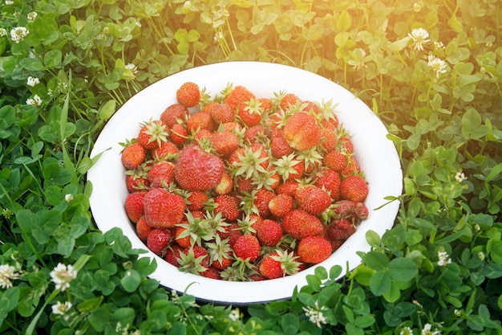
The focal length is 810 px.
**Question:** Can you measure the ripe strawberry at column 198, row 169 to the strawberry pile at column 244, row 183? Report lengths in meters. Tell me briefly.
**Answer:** Roughly 0.049 metres in a straight line.

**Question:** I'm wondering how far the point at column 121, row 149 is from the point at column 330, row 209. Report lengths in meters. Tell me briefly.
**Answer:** About 0.209 metres, straight-line.

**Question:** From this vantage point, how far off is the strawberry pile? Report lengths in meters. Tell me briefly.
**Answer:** 0.749 metres, roughly.

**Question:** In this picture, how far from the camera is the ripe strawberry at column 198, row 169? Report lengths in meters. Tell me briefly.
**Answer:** It's about 0.725 metres away.

